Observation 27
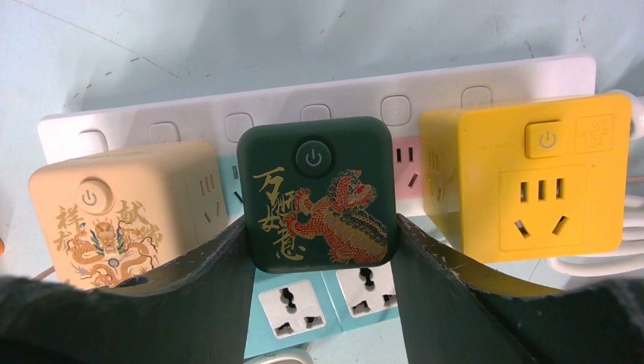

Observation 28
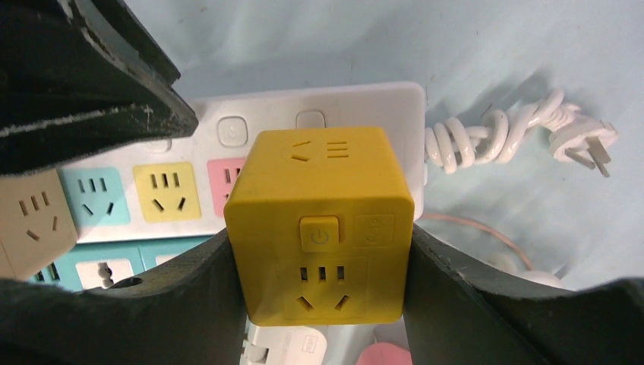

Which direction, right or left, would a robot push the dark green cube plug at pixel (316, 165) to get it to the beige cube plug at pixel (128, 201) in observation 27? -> left
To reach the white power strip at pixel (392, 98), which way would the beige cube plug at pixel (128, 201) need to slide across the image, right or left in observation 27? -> right
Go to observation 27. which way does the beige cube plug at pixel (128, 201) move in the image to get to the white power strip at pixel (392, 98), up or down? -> up
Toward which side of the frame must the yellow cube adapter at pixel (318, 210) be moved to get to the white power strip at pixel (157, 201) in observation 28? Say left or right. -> left
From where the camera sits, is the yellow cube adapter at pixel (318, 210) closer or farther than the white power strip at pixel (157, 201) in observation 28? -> closer
